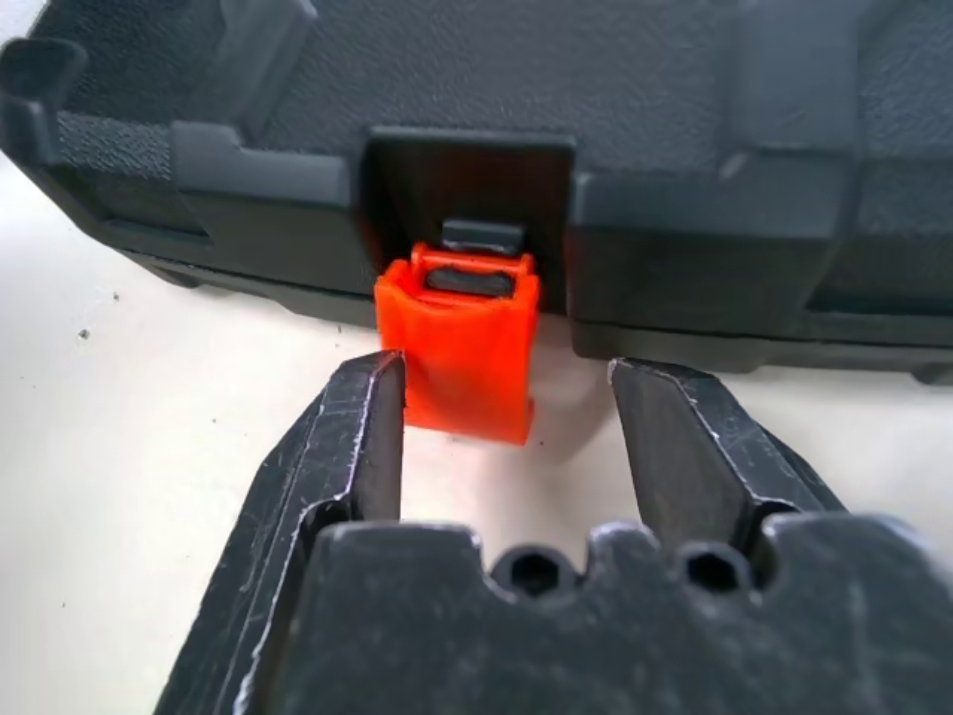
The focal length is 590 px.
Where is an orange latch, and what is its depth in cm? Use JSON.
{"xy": [459, 344], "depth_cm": 10.2}
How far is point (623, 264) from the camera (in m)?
0.091
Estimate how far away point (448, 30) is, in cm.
10.0
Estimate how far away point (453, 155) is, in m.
0.093
